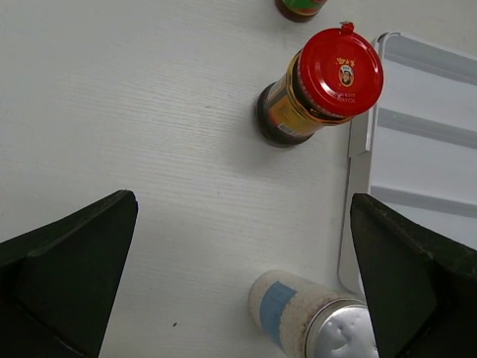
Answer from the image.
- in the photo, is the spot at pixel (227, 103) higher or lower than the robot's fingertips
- higher
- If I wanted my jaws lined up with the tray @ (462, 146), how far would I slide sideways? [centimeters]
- right by 24.7 cm
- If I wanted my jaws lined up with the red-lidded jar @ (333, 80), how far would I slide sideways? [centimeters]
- right by 5.9 cm
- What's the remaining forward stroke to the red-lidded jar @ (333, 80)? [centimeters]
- ~13.0 cm
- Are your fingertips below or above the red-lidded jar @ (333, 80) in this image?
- below
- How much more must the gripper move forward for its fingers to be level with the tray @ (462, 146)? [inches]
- ~8.5 in
